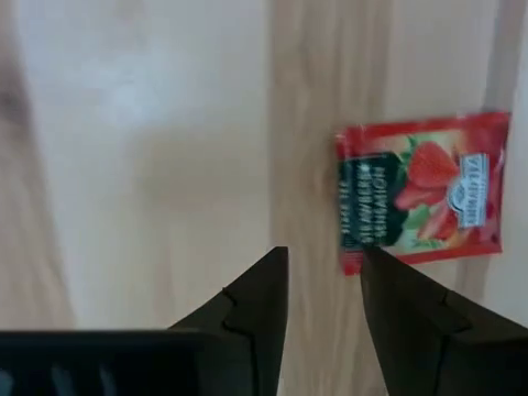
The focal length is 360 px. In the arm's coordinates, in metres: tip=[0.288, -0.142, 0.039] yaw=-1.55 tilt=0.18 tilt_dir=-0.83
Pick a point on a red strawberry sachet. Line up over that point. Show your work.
Red strawberry sachet: at (420, 168)
Going straight down, the gripper lands at: (303, 221)
Error right in the image ≈ 0.049 m
Error up in the image ≈ 0.022 m
Image right, in the arm's axes = (cos(yaw), sin(yaw)) = (cos(-1.55), sin(-1.55)) = (0.021, -1.000)
Image up, in the arm's axes = (-sin(yaw), cos(yaw)) = (1.000, 0.021)
Move = error right * image right + error up * image up = 0.049 * (0.021, -1.000) + 0.022 * (1.000, 0.021) = (0.023, -0.049) m
New position = tip + move = (0.288, -0.142) + (0.023, -0.049) = (0.311, -0.191) m
Distance to move = sqrt(0.023^2 + (-0.049)^2) = 0.054 m
Lined up before moving (within 0.02 m)? 0.054 >= 0.02, so no
